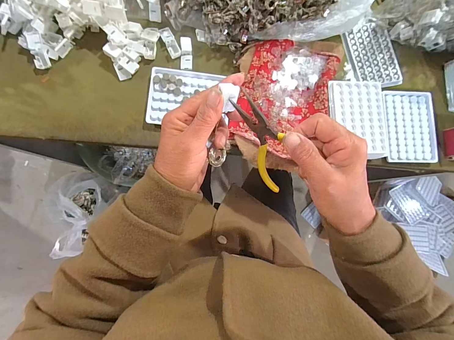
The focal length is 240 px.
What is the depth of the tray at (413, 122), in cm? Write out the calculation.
Edges: (410, 91), (410, 162)
Real span ≈ 12.8 cm
Span in the image = 162 − 91 = 71 px
Distance from the camera = focal length × real span ÷ span in the image = 240 × 12.8 ÷ 71 = 43.3 cm
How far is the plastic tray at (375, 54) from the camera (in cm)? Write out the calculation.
Edges: (371, 21), (371, 82)
Real span ≈ 11.1 cm
Span in the image = 82 − 21 = 61 px
Distance from the camera = focal length × real span ÷ span in the image = 240 × 11.1 ÷ 61 = 43.7 cm
